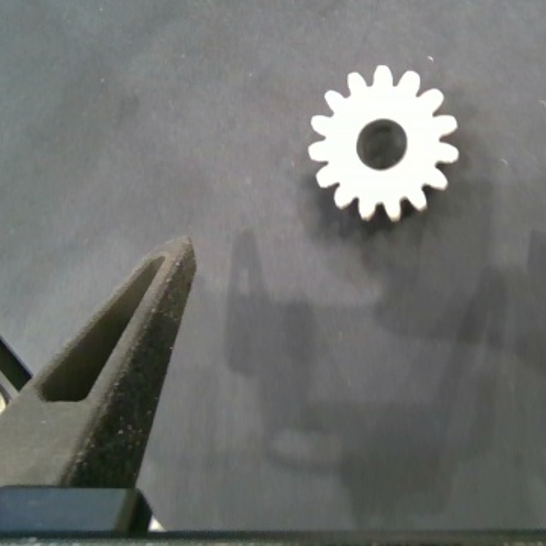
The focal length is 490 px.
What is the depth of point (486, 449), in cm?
17.4
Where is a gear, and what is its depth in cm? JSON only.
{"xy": [384, 147], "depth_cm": 14.7}
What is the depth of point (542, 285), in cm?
16.1
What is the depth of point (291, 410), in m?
0.185
